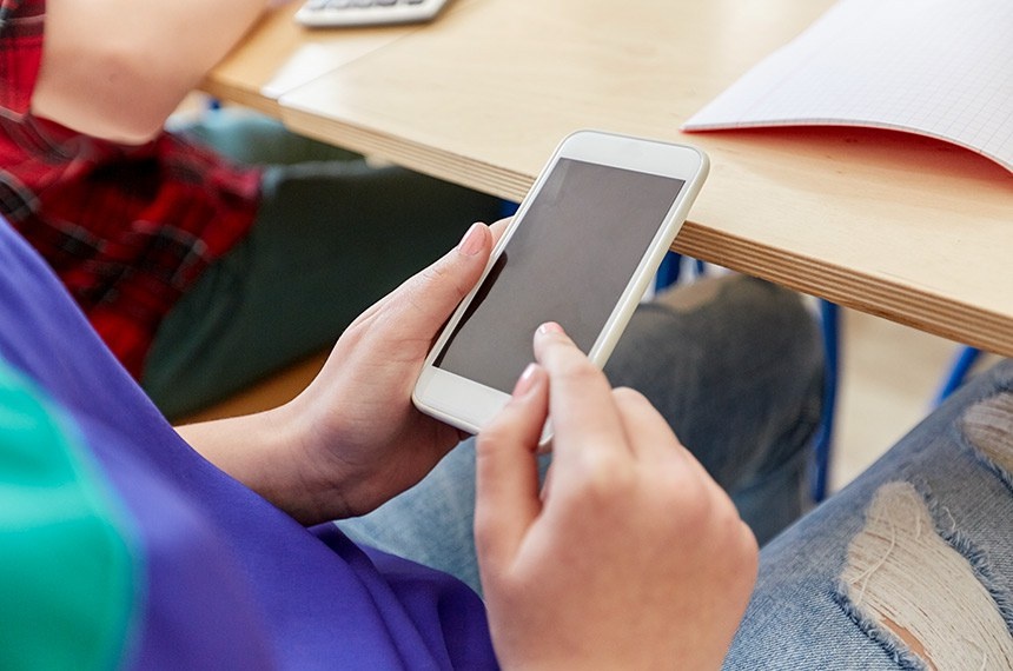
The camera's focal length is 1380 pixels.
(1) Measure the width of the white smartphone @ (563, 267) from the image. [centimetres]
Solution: ~6.0 centimetres
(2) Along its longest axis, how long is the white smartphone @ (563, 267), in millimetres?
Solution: ~142 millimetres
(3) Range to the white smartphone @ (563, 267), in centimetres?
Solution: ~54.4 centimetres
